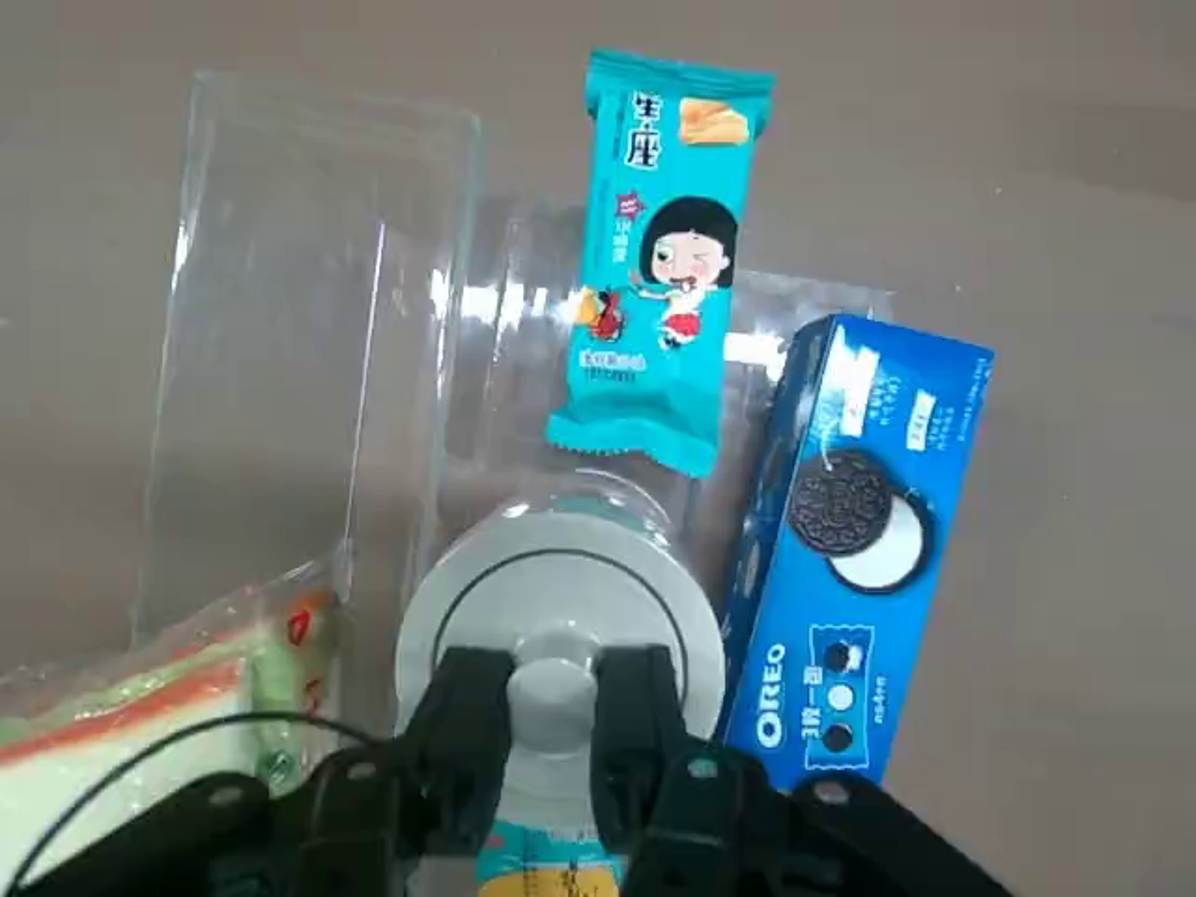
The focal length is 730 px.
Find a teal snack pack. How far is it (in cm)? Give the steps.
Pixel: (679, 126)
Opposite edges: (624, 450), (682, 64)
Apparent size = sqrt((682 - 624)^2 + (450 - 64)^2) = 390 px
Actual size ≈ 11.8 cm
Distance from the camera = focal length * actual size / apparent size = 730 * 11.8 / 390 = 22.1 cm
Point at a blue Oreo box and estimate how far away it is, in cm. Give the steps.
Pixel: (873, 421)
Opposite edges: (742, 532), (934, 582)
Apparent size = sqrt((934 - 742)^2 + (582 - 532)^2) = 198 px
Actual size ≈ 7.6 cm
Distance from the camera = focal length * actual size / apparent size = 730 * 7.6 / 198 = 28.0 cm
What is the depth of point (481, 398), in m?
0.338
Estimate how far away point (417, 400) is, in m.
0.337
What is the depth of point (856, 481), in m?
0.260
